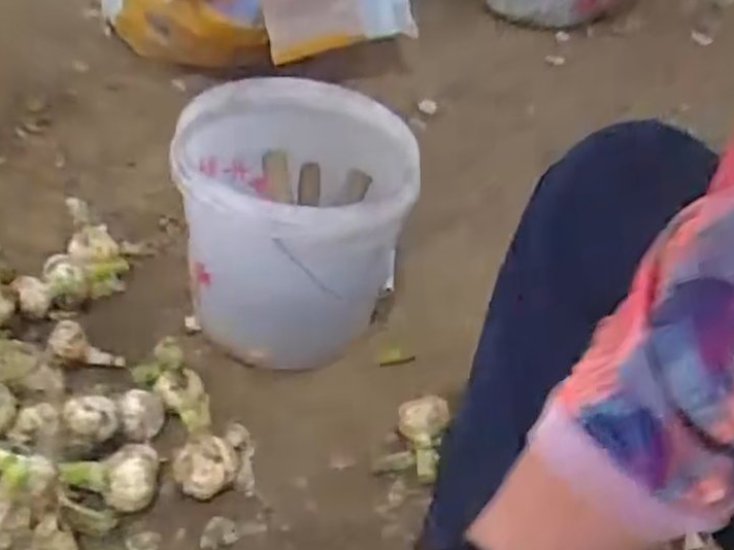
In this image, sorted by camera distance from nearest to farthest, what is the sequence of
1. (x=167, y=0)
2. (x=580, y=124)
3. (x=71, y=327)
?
(x=71, y=327), (x=167, y=0), (x=580, y=124)

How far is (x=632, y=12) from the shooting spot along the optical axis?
157.8cm

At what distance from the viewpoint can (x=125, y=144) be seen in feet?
3.677

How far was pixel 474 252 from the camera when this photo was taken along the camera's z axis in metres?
1.017

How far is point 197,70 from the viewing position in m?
1.212

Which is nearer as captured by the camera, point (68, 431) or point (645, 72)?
point (68, 431)

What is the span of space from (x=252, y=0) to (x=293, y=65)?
14.4cm

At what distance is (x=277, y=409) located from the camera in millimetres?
832

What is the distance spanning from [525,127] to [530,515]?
1060mm

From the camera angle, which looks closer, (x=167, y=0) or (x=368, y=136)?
(x=368, y=136)

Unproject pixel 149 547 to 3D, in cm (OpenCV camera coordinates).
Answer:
(-19.5, 24.4, 70.7)

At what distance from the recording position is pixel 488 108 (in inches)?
51.15

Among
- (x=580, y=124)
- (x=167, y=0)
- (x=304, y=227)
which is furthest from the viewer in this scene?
(x=580, y=124)

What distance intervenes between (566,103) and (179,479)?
38.92 inches

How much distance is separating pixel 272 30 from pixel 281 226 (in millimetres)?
551

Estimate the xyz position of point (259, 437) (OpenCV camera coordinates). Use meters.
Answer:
(-0.108, 0.163, 0.798)

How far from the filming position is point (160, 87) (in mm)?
1203

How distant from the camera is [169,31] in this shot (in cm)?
113.9

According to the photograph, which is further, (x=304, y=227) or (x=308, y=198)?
(x=308, y=198)

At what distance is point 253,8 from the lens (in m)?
1.131

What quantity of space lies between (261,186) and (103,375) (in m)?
0.270

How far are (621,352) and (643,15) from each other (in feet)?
4.555

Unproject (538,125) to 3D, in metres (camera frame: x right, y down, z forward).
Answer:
(0.292, -0.255, 1.380)
